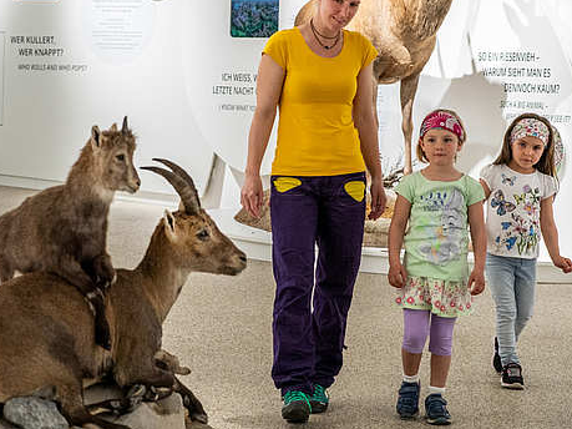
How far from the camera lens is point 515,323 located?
486 cm

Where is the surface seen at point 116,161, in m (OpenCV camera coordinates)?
(-0.43, -0.14, 2.74)

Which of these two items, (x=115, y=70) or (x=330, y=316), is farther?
(x=115, y=70)

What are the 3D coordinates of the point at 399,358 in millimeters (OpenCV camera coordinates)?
(566, 718, 5334)

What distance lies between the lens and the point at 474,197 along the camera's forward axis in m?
4.15

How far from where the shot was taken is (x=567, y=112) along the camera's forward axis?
794 centimetres

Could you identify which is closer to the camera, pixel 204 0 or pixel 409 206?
pixel 409 206

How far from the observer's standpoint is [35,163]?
991 centimetres

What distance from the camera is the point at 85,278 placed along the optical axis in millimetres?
2805

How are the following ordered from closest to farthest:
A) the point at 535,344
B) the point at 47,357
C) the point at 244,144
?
1. the point at 47,357
2. the point at 535,344
3. the point at 244,144

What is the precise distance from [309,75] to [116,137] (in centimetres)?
128

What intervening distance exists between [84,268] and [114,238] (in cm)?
582

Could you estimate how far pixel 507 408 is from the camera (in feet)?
14.3

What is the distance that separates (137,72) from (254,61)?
1.30 metres

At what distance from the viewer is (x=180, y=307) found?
6550 mm

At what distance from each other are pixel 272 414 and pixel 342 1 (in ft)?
5.29

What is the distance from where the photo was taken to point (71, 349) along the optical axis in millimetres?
2722

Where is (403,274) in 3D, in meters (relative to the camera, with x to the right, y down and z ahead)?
(0.45, 0.23, 4.10)

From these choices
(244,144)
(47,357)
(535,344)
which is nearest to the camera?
(47,357)

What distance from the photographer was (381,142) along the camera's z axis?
845 centimetres

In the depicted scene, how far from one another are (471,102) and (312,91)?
14.8 feet

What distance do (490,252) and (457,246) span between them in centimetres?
78

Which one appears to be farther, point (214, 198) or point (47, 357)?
point (214, 198)
